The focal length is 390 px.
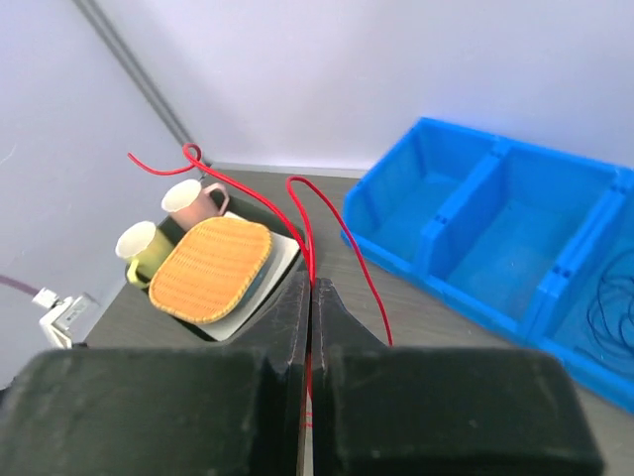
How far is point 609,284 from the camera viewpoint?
1.610 feet

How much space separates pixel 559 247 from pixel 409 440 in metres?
0.613

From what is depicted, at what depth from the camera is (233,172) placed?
0.948m

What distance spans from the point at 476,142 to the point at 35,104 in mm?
757

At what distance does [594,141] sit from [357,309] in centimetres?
42.5

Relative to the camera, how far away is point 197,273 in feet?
2.179

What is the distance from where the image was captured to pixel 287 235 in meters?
0.686

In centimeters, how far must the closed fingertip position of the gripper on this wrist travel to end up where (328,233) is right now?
56.0

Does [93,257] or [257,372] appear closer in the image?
[257,372]

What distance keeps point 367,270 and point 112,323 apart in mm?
508

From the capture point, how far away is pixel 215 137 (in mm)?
919

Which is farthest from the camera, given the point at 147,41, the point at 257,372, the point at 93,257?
the point at 93,257

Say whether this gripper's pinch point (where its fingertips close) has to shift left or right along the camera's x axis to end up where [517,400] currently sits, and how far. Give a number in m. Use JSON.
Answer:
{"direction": "right", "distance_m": 0.019}

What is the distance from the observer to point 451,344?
0.515 meters

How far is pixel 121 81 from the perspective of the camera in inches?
31.83

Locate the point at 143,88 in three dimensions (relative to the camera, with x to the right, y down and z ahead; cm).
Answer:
(-38.3, -32.5, 84.1)

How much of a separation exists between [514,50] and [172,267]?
62.0 cm

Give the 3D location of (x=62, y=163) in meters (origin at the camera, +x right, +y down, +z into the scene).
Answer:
(-0.490, -0.143, 0.737)

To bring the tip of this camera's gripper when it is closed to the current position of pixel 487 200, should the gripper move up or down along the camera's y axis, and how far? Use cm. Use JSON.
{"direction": "up", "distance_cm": 7.1}

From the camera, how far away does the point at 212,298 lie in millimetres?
611

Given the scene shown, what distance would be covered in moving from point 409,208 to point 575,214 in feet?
0.800

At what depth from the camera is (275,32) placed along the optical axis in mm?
626

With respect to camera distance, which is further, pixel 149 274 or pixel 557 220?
pixel 149 274

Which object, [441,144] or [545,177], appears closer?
[545,177]

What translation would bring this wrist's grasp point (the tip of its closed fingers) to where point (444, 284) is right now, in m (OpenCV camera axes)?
(0.169, 0.043, 0.362)

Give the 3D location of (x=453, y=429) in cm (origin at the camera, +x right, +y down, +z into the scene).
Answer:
(1.1, 1.5, 3.0)

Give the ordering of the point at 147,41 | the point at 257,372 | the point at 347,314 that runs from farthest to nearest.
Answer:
the point at 147,41 → the point at 347,314 → the point at 257,372
